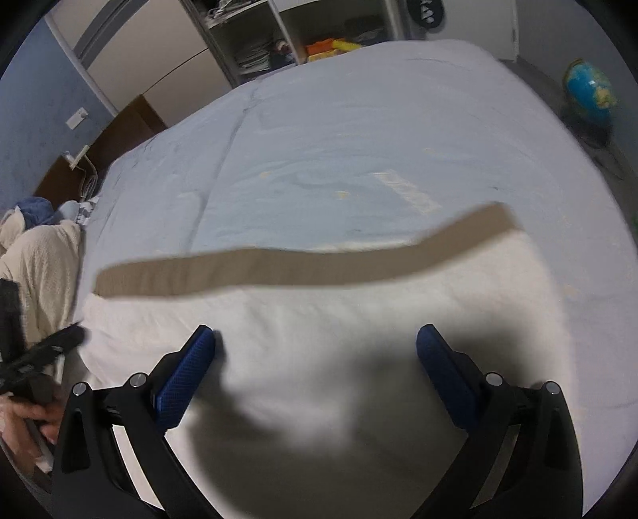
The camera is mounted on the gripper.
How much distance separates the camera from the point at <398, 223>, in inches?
6.5 inches.
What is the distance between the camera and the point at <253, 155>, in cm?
27.6 centimeters.
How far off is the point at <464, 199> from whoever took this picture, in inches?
6.2 inches.
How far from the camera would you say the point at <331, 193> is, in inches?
7.9 inches.
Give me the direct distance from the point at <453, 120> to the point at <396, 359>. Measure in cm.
24.1 centimeters.
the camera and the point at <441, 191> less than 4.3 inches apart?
No.
